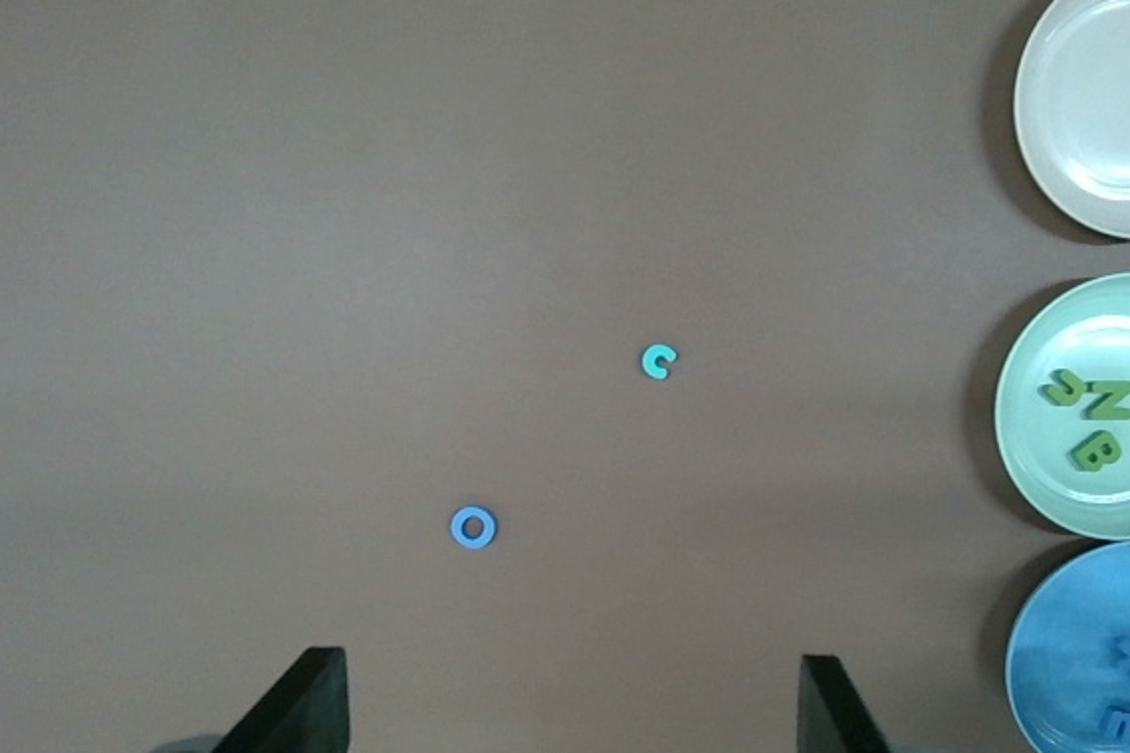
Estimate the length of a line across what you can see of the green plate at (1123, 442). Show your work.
Actual size ≈ 19.8 cm
Opposite edges: (1123, 274), (1123, 537)
Size in pixels = 537 - 274 = 263 px
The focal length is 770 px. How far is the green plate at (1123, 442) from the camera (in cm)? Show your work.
Distance = focal length * actual size / size in pixels = 770 * 19.8 / 263 = 58.0 cm
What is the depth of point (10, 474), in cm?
58.7
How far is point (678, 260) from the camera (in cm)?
57.3
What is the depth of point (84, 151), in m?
0.563
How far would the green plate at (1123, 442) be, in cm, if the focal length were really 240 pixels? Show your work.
Distance = focal length * actual size / size in pixels = 240 * 19.8 / 263 = 18.1 cm
